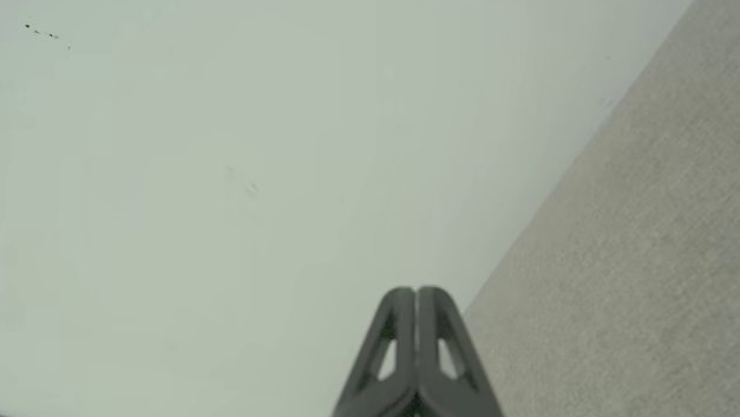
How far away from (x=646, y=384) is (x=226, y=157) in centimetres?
55.3

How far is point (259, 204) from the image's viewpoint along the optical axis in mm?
726

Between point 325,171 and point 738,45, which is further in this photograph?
point 325,171

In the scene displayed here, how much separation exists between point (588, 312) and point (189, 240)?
581 mm

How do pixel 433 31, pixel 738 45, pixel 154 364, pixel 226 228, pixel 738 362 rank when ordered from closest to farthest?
pixel 738 362 < pixel 738 45 < pixel 433 31 < pixel 226 228 < pixel 154 364

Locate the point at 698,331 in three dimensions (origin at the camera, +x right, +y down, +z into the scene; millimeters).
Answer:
(136, 50, 227)

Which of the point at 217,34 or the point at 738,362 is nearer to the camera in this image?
the point at 738,362

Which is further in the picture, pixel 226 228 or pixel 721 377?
pixel 226 228

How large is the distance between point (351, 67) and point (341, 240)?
0.219 meters

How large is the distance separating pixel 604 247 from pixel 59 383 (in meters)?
0.968

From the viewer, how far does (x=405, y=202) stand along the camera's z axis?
68.9 centimetres

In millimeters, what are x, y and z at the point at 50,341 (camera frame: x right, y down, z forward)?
(-503, 211, 926)

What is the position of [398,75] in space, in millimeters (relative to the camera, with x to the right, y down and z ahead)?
(30, -136, 609)

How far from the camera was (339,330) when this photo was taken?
0.820 m

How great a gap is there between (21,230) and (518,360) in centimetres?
71.4

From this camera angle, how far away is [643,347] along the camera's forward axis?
0.255 metres

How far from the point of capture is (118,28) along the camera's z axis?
63.1cm

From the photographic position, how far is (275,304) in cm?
81.3

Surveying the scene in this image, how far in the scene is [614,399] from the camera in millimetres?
259

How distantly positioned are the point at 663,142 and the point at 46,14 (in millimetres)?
609

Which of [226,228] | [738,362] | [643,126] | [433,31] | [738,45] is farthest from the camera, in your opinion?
[226,228]

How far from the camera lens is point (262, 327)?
0.842 m

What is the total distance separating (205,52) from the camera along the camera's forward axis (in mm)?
630
